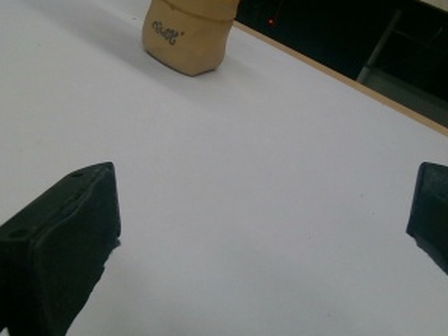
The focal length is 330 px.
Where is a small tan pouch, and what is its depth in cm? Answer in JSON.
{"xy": [189, 17], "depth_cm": 28.9}
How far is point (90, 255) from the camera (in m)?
0.07
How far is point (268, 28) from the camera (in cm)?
199.3
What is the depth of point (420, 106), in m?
1.61
